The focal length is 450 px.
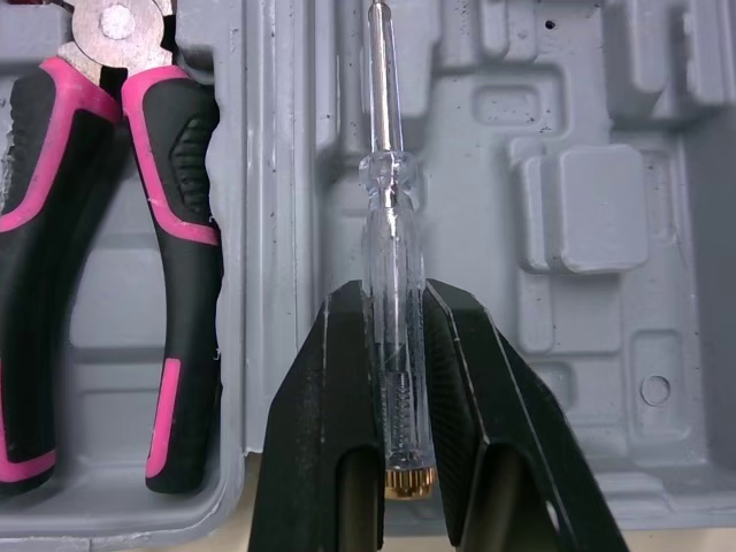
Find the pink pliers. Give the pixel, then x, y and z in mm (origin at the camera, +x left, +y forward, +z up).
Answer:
[173, 173], at (45, 103, 24)

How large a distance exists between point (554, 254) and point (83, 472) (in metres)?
0.129

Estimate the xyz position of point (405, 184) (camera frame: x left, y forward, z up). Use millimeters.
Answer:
(-8, 103, 21)

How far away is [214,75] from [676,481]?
6.05 inches

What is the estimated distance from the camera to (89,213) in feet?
0.373

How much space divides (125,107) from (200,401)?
2.76 inches

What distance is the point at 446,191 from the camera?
0.394 feet

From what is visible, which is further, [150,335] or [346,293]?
[150,335]

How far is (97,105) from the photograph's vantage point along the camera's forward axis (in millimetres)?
104

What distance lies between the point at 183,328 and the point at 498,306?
0.258 feet

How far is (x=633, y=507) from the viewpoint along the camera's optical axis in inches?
4.39

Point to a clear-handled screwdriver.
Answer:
[385,229]

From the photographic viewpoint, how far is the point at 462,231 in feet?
0.394

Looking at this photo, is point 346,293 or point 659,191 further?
point 659,191

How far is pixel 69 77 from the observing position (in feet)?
0.329

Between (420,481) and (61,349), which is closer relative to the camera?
(420,481)

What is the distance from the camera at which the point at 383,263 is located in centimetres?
9.7

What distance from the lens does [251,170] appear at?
10.3cm

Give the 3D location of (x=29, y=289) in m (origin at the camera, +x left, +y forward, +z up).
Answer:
(0.076, 0.099, -0.003)
